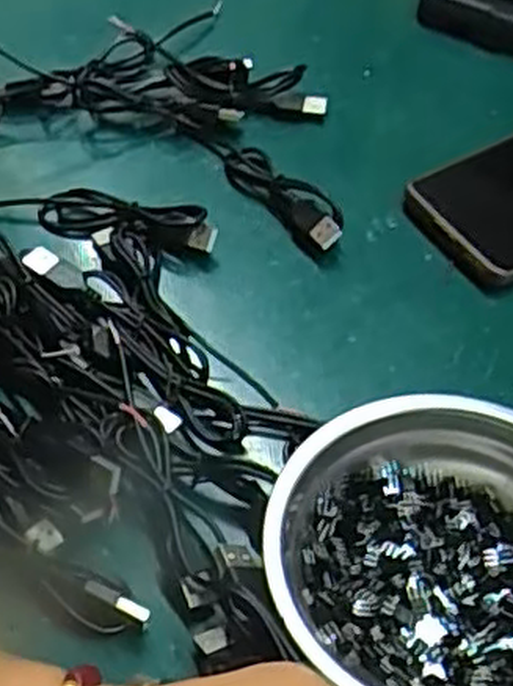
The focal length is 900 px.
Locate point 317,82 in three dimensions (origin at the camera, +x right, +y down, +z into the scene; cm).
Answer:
(3.3, -14.1, 51.4)

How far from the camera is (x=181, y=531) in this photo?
0.334 meters

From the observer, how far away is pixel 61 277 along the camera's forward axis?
15.88 inches

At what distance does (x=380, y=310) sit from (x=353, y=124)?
0.420 feet

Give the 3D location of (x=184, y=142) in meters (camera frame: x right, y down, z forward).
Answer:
(-0.039, -0.108, 0.501)

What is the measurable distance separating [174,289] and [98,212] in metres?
0.060

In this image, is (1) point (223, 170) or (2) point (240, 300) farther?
(1) point (223, 170)

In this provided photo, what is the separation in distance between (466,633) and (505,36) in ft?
1.153

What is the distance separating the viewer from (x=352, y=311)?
0.423 metres

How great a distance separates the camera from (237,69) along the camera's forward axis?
0.512 metres

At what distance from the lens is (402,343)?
41.0 centimetres

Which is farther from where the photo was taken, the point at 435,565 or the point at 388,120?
the point at 388,120

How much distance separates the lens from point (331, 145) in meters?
0.493

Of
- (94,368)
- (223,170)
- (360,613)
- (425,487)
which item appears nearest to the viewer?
(360,613)

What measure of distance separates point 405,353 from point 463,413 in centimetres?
7.2

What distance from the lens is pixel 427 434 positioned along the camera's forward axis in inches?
13.66

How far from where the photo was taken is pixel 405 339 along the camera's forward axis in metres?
0.413

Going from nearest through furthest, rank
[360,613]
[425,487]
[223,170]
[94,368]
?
1. [360,613]
2. [425,487]
3. [94,368]
4. [223,170]

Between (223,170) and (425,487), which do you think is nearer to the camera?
(425,487)

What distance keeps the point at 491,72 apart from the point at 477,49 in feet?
0.068

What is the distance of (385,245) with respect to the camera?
0.449 metres

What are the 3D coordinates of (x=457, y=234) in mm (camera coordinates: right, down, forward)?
(96, -51, 443)

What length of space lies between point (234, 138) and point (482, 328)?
174 millimetres
